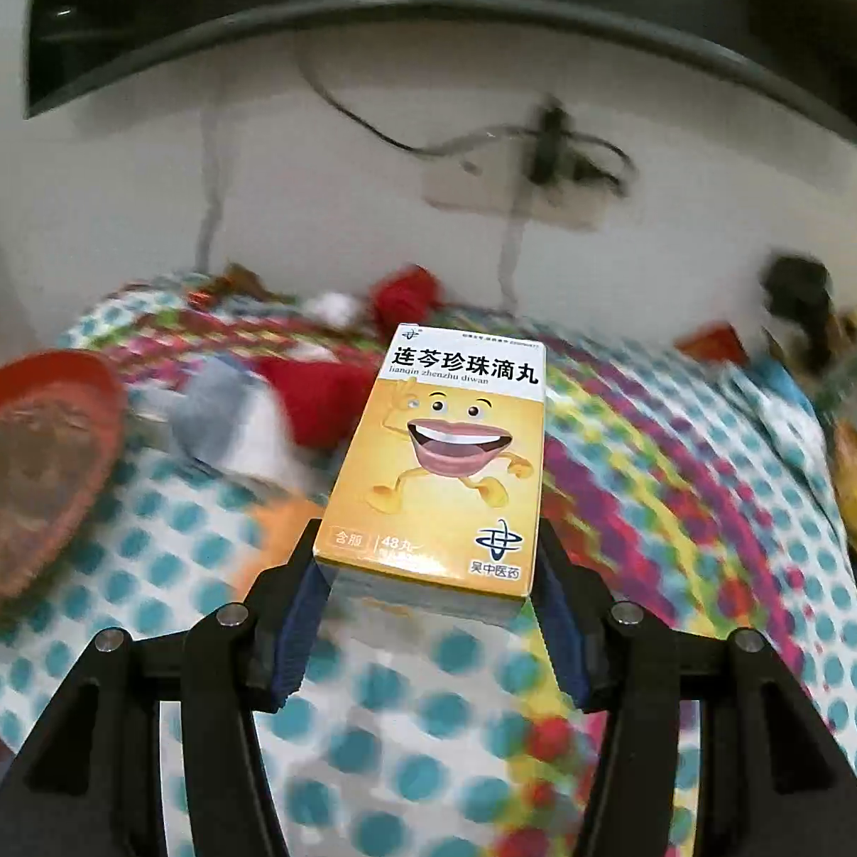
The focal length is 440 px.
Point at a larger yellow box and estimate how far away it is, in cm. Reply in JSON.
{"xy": [432, 511], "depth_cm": 10.1}
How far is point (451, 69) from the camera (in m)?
0.283
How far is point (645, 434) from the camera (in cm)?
33.2
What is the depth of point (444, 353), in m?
0.133
